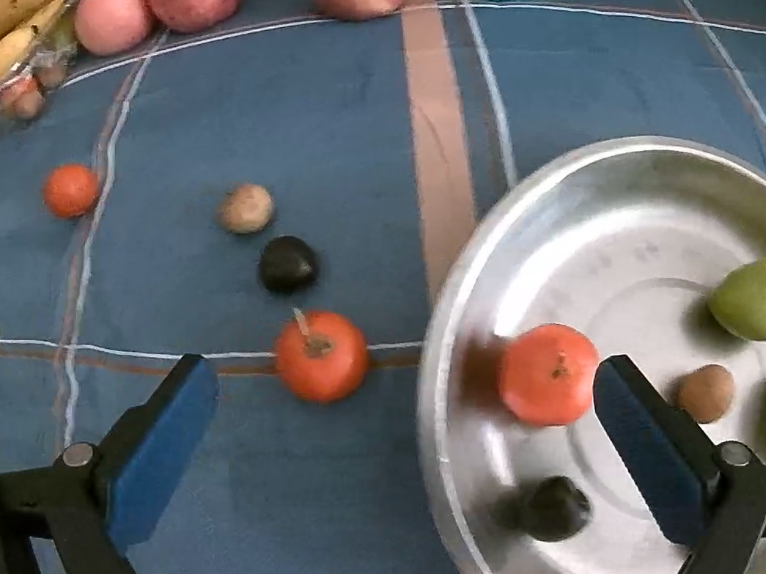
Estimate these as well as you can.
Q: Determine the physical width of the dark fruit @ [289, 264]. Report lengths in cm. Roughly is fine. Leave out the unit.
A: 3
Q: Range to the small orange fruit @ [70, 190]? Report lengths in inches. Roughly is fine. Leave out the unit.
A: 8
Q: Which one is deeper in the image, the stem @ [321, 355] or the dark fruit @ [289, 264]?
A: dark fruit
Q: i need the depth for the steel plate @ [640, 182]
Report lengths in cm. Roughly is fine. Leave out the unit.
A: 19
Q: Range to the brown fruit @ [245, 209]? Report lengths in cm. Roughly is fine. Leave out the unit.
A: 20
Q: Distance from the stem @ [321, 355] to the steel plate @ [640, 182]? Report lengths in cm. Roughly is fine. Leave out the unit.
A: 16
